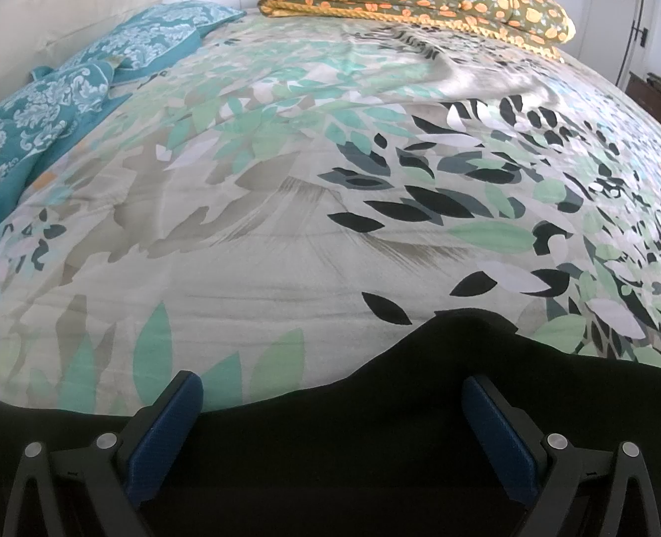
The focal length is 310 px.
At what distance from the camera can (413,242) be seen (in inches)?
6.27

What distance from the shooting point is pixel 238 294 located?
0.462ft

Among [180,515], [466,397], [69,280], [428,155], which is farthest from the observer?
[428,155]

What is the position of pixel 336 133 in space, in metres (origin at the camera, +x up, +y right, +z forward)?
(0.113, 0.005, 0.236)

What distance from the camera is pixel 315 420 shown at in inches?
3.84

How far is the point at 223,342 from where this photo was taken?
12.4 cm

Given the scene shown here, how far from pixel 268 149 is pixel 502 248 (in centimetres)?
18.2

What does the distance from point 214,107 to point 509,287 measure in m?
0.316

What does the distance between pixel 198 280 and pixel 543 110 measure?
0.431m

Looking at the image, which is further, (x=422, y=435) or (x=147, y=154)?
(x=147, y=154)

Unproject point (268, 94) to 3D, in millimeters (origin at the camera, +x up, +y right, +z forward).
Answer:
(190, -67, 287)

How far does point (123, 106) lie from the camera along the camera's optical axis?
338mm

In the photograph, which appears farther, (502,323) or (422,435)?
(502,323)

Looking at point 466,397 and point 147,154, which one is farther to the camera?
point 147,154

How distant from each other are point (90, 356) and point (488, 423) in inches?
7.17

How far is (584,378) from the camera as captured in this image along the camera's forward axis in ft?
0.300

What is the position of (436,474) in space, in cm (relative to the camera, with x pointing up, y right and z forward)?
(-7.0, 3.7, 8.2)

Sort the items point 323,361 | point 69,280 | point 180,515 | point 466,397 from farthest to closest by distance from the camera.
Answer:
point 69,280 > point 323,361 > point 466,397 > point 180,515

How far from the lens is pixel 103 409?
10.1cm

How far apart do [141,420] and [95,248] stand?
15.8cm

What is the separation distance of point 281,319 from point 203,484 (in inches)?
3.02

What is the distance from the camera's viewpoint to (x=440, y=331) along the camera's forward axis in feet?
0.363

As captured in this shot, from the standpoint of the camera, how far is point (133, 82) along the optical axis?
41.4cm
